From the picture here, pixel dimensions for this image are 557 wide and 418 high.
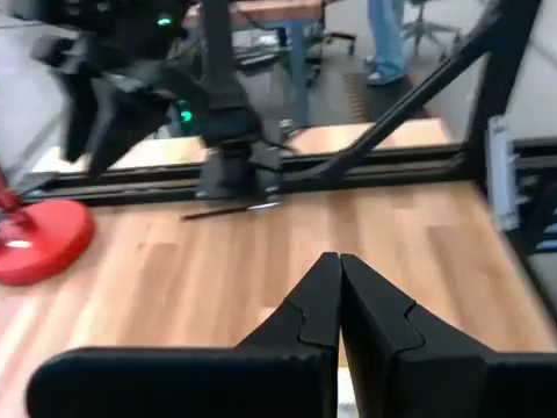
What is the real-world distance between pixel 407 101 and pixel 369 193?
15.3 centimetres

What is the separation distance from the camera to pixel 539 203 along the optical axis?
0.584 metres

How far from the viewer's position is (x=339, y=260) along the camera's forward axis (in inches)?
3.91

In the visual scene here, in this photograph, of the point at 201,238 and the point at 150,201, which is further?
the point at 150,201

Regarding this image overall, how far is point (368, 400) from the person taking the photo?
0.074 m

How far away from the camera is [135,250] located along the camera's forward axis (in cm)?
55.4

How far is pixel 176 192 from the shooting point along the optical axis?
2.028 feet

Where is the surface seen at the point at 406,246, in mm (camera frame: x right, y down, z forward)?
(176, 52, 503)

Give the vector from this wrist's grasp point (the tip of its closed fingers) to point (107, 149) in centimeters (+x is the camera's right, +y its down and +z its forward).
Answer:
(-15.2, -6.7, 19.6)

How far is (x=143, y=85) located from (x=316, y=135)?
0.493 m

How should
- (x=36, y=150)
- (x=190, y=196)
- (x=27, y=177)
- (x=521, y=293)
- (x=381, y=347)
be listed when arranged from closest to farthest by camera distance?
1. (x=381, y=347)
2. (x=521, y=293)
3. (x=190, y=196)
4. (x=27, y=177)
5. (x=36, y=150)

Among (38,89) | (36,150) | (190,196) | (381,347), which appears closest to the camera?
(381,347)

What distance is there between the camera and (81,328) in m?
0.466

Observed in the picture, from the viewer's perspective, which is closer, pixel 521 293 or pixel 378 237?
pixel 521 293

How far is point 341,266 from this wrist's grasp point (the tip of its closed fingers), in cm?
1.6

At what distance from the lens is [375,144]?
1.795 ft

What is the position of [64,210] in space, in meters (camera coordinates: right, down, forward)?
(-0.326, 0.003, 0.594)

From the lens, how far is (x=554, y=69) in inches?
101.42

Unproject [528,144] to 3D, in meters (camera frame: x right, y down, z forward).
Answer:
(0.427, -0.110, 0.609)

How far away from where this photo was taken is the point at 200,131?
0.514 metres

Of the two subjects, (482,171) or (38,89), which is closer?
(482,171)

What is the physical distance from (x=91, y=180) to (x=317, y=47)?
3.032 metres

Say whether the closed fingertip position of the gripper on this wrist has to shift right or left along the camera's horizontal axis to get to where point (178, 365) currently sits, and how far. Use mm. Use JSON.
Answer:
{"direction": "left", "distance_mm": 27}

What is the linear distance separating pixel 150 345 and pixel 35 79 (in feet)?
12.345

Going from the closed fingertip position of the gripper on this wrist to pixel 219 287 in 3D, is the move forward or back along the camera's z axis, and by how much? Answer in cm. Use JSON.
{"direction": "forward", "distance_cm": 38.0}

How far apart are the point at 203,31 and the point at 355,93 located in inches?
90.20

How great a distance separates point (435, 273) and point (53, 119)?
3.039 m
